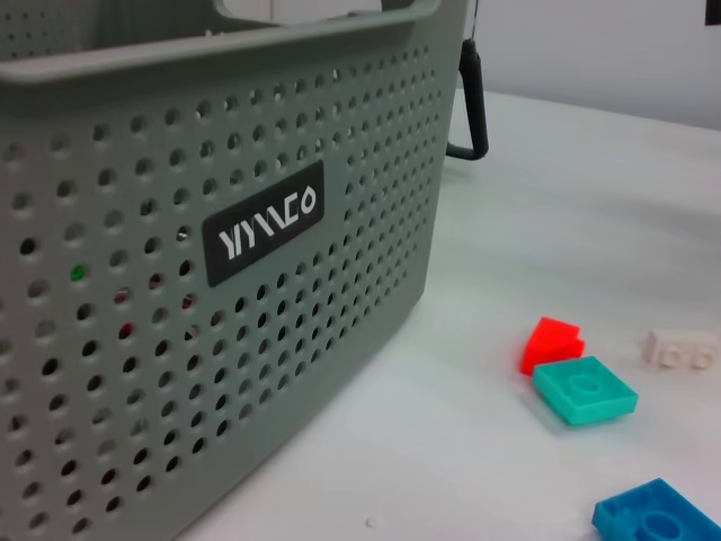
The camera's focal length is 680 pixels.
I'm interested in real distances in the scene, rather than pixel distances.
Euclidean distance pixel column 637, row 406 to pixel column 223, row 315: 201 millimeters
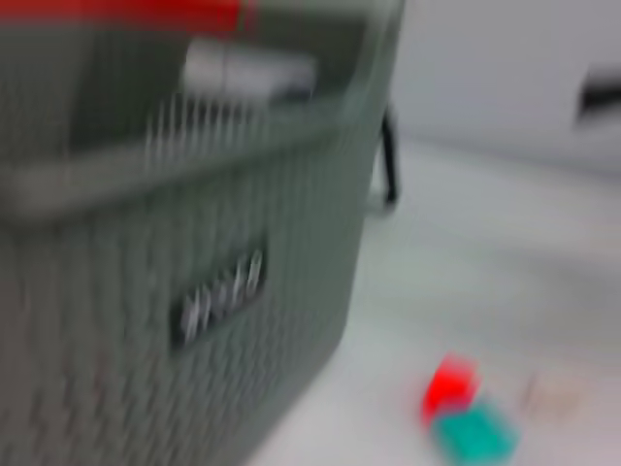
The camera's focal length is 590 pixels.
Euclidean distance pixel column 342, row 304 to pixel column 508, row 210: 503 millimeters
